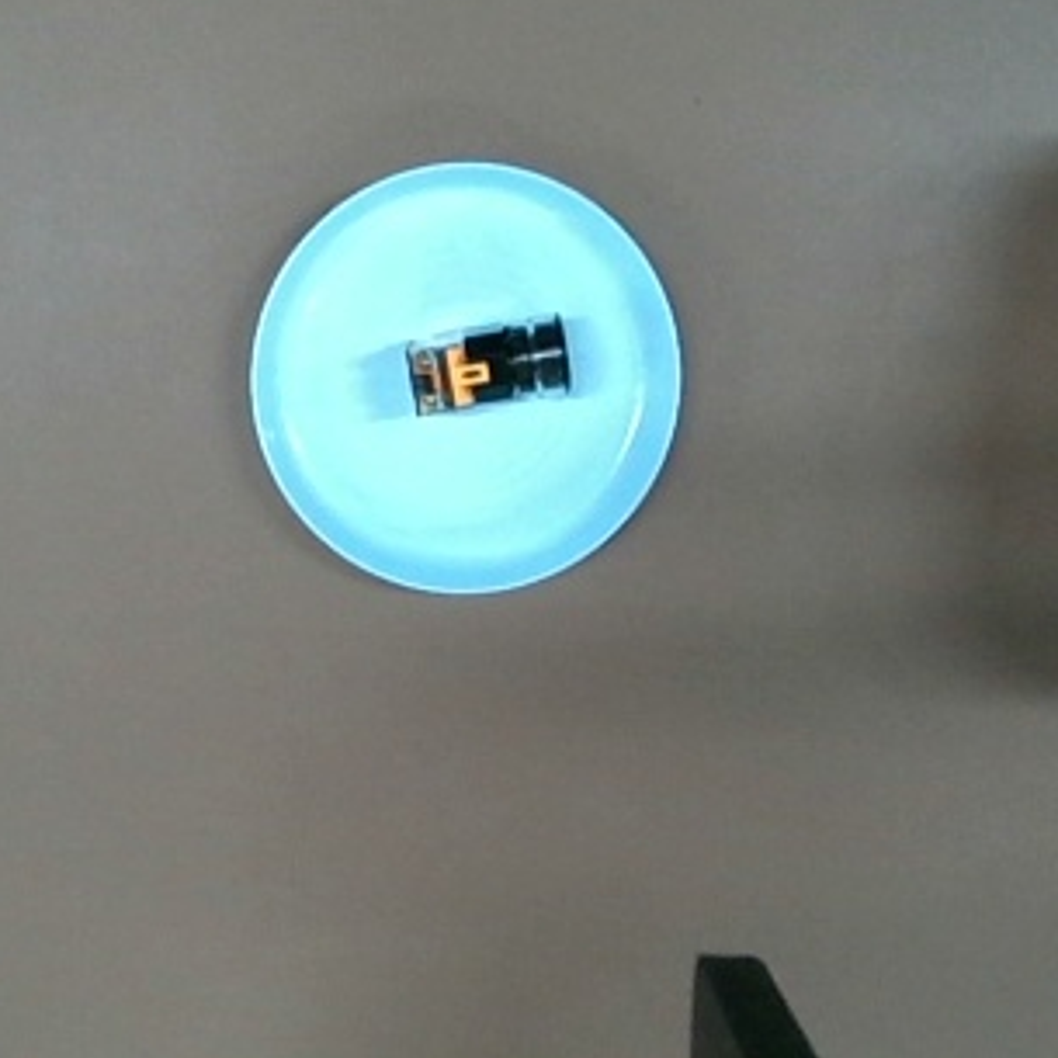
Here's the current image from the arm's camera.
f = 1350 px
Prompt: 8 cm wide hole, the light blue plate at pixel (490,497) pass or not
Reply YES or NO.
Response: NO

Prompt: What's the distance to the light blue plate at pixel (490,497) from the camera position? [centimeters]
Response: 60.4 cm

